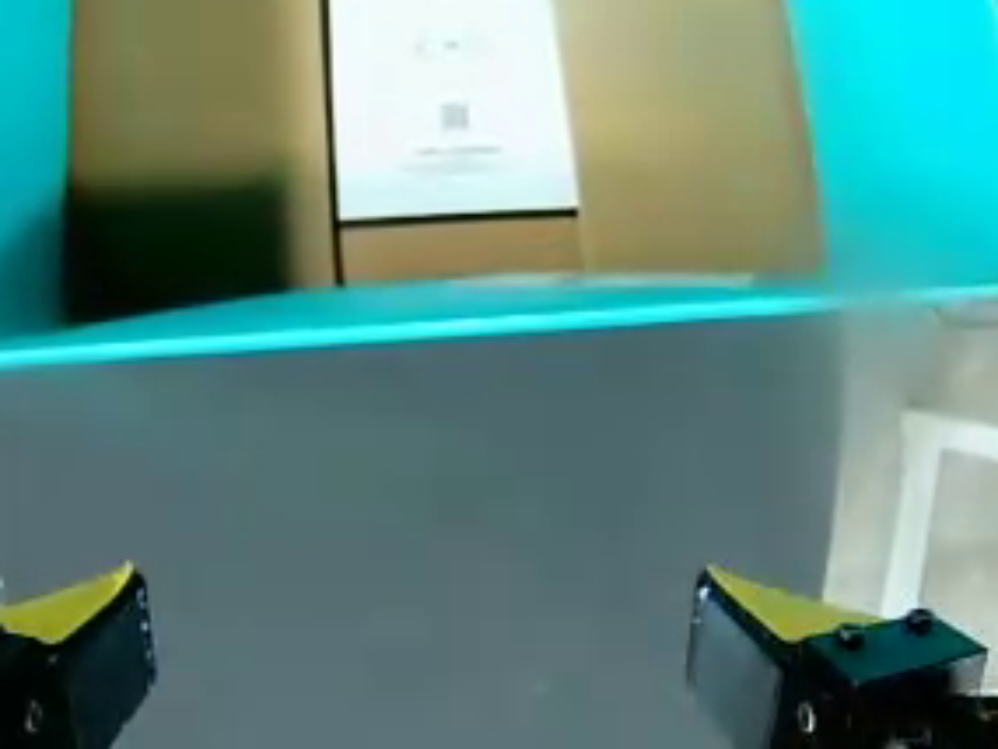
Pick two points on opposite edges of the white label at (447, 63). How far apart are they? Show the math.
Real span ≈ 11.2 cm
Endpoints: (329, 70), (557, 58)
Span in the image = √((557 - 329)² + (70 - 58)²) = 228 px
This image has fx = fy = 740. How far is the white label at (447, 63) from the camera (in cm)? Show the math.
Distance = focal length × real span / span in the image = 740 × 11.2 / 228 = 36.4 cm
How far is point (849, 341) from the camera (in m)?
0.35
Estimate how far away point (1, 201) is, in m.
0.28
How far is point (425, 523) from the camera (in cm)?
35.1
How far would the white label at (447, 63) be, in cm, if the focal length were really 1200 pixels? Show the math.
Distance = focal length × real span / span in the image = 1200 × 11.2 / 228 = 58.9 cm
